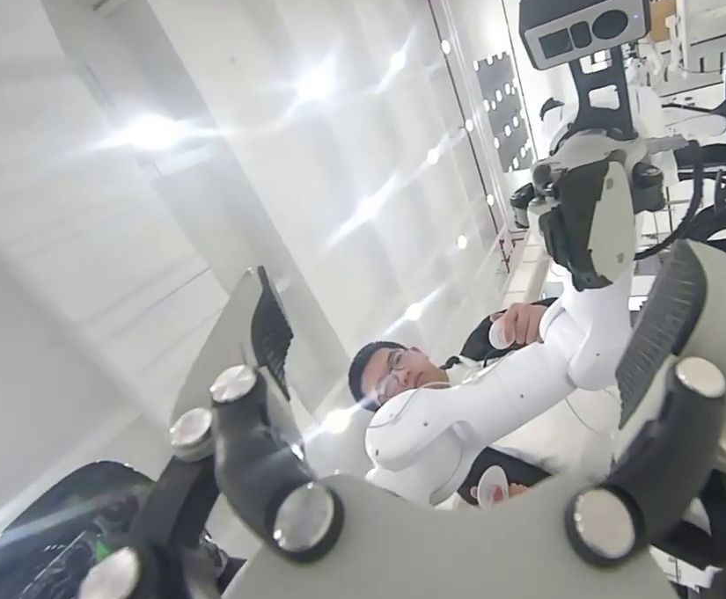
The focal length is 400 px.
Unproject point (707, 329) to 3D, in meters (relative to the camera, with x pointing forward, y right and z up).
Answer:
(0.063, 0.066, -0.006)

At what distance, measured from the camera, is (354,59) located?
5.41m

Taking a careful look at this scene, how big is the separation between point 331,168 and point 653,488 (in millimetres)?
5534

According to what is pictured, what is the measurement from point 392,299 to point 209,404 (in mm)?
5921

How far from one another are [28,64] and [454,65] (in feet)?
18.62

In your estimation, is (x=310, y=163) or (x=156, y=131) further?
(x=310, y=163)

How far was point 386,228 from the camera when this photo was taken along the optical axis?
19.230 ft

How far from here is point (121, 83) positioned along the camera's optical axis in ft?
13.98

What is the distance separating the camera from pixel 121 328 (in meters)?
4.51

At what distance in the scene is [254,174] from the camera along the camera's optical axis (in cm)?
471.7

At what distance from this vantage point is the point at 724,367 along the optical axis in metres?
0.06

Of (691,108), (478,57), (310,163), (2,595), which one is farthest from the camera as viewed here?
(478,57)

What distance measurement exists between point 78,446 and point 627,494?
17.466 feet

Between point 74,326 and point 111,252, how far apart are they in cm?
70.2

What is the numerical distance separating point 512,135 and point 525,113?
18.30 inches

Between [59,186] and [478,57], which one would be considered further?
[478,57]

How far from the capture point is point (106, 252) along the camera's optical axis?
435.2cm

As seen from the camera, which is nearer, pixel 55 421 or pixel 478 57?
pixel 55 421

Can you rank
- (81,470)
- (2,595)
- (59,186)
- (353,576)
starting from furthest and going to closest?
1. (59,186)
2. (81,470)
3. (2,595)
4. (353,576)

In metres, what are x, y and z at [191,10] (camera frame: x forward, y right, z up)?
(4.292, -1.769, 3.076)

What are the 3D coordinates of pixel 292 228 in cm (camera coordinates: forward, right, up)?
(501.9, -79.5, 90.3)

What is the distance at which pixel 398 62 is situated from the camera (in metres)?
5.86

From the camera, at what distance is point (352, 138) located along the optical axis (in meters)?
5.45
